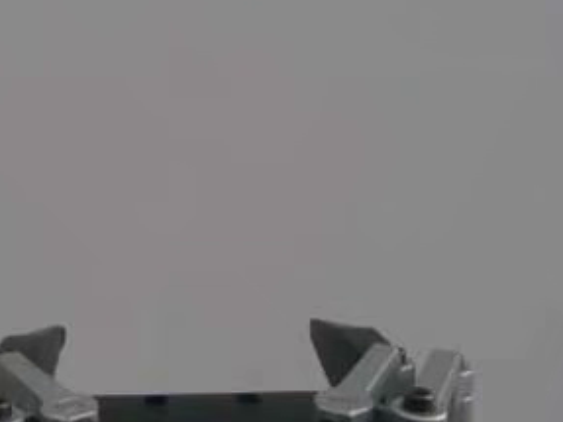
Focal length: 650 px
Along the camera's viewing axis, point (477, 77) is 18.3 inches out.
The camera depth at point (4, 61) is 15.7 inches.
The estimated depth of point (224, 299) from the camera is 17.0 inches.
By my estimate, point (297, 52) is 17.3 inches from the camera.
Going straight from point (297, 52) to point (477, 77) covers 5.0 inches.
The vector from point (330, 283) to point (230, 142) has a length of 4.6 inches.
Seen from the camera, point (234, 211) lies at a depth of 17.0 inches.
